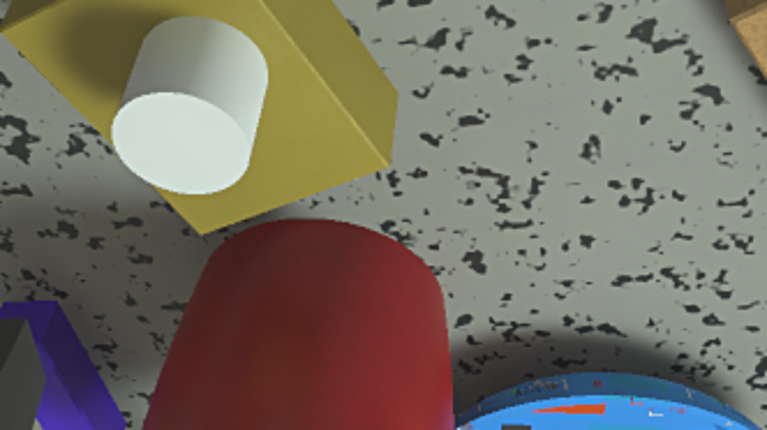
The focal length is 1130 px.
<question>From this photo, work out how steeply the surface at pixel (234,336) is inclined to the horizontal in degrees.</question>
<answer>86 degrees</answer>
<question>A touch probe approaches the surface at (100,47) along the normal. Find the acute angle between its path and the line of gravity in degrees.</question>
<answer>0 degrees</answer>
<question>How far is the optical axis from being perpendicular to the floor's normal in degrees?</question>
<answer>43 degrees</answer>
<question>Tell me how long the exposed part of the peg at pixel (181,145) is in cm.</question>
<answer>2.1 cm</answer>
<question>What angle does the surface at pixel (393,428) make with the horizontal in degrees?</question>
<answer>88 degrees</answer>
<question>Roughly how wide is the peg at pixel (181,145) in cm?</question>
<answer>2.4 cm</answer>
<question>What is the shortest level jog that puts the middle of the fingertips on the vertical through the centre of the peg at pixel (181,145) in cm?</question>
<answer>5.0 cm</answer>
